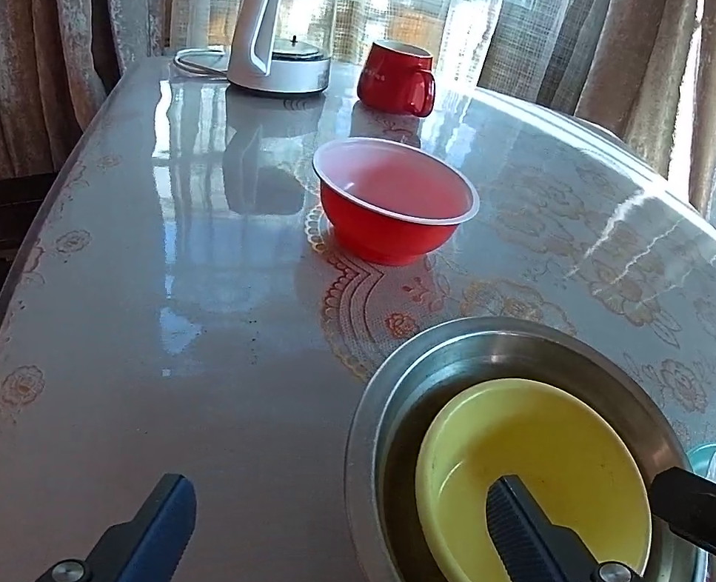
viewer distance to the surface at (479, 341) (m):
0.198
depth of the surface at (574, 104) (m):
1.021
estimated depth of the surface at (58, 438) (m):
0.169
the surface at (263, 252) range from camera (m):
0.294
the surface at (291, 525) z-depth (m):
0.168
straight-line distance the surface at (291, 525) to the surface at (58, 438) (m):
0.116
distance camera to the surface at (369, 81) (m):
0.526
